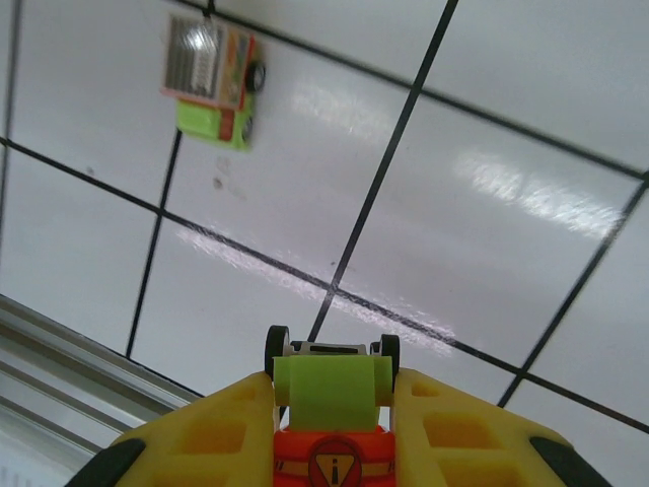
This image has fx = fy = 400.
Measured from the camera, the farther of the point at (470, 73) and the point at (520, 354) is the point at (520, 354).
The actual distance between the point at (67, 350) and the point at (631, 398) is close to 31.0 cm.
The estimated depth of the point at (67, 350) from the camera is 24.9 cm.
